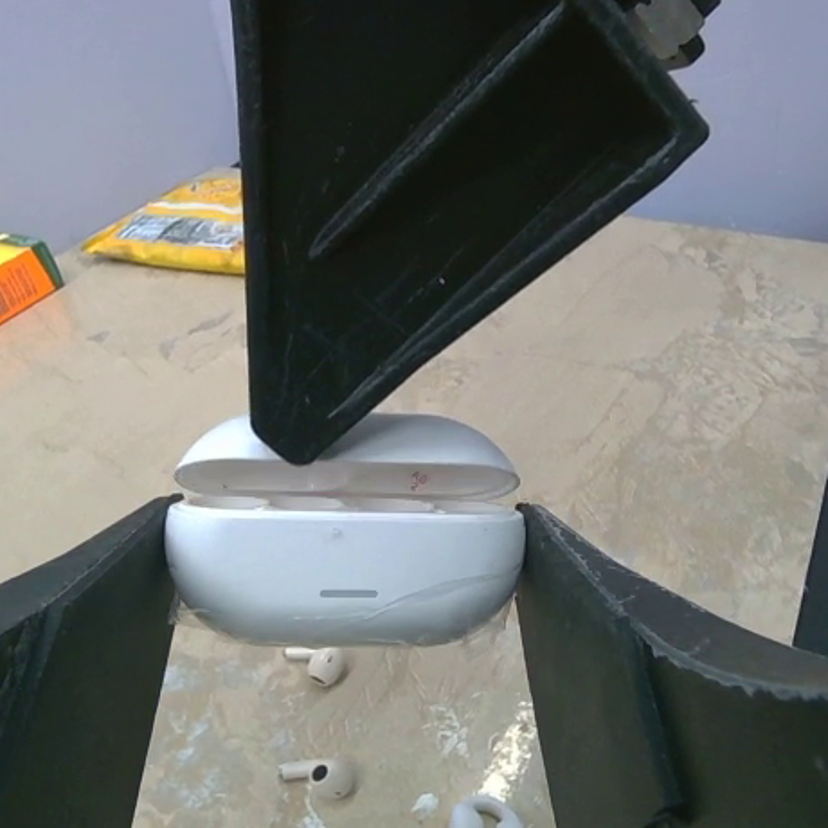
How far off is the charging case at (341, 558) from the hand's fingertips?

27 millimeters from the fingertips.

